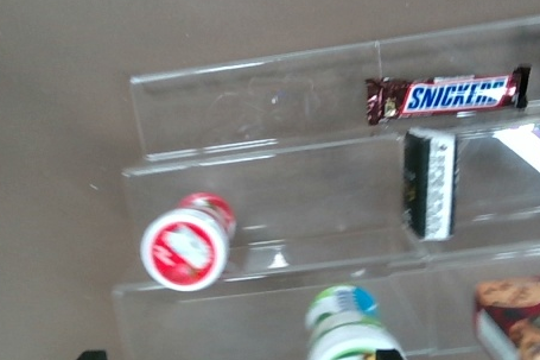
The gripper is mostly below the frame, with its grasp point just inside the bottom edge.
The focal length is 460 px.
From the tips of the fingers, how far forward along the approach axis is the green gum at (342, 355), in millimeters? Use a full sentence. Moving straight along its axis, the tool tip reaches the level of the green gum at (342, 355) after 93 millimeters.
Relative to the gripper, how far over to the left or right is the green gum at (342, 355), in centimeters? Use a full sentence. Lining my fingers up with the green gum at (342, 355) takes a sideways move of 4.8 centimeters right.
